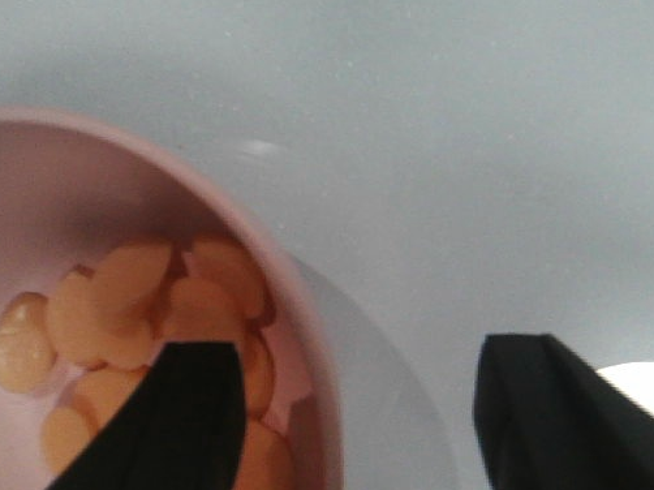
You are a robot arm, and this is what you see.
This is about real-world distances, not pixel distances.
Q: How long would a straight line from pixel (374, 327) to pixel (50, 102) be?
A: 110mm
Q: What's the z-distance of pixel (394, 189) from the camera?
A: 169mm
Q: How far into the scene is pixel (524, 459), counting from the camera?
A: 93mm
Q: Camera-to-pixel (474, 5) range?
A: 162mm
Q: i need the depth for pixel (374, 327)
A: 174mm
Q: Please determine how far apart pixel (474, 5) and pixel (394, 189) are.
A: 51mm
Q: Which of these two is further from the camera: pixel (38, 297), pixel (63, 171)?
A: Pixel (38, 297)
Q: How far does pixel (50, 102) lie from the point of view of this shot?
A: 182mm
